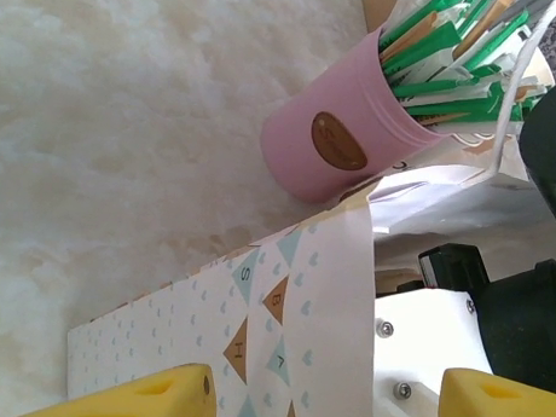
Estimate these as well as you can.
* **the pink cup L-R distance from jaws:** right by 0.5 in
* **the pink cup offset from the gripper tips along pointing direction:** 11.8 in
